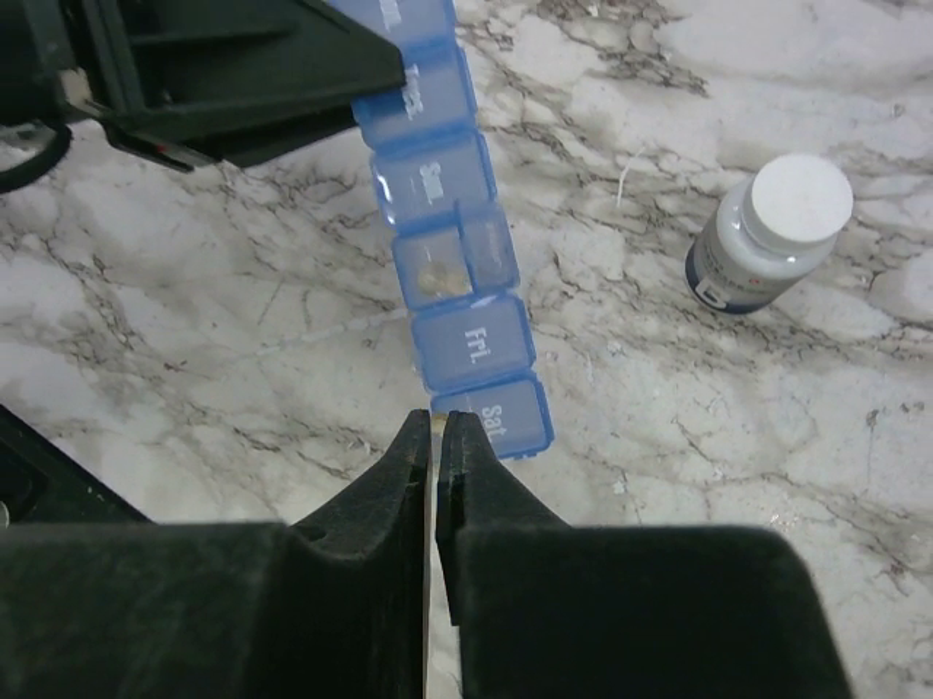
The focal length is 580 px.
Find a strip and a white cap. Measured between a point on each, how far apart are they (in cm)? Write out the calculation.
Strip: pixel (503, 420), depth ≈ 19.7 cm
White cap: pixel (771, 235), depth ≈ 22.6 cm
Difference in the image plane ≈ 12.9 cm
Depth difference = 22.6 - 19.7 = 2.9 cm
Total distance = √(difference in the image plane² + depth difference²) = √(12.9² + 2.9²) = 13.2 cm
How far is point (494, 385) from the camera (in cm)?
19.6
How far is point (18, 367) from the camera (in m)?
0.345
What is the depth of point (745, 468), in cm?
28.7
